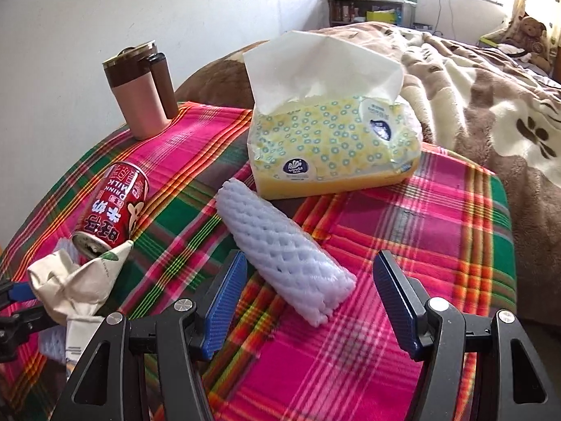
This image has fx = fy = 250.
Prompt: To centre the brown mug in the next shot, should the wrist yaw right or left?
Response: left

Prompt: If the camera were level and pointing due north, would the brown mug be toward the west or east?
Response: west

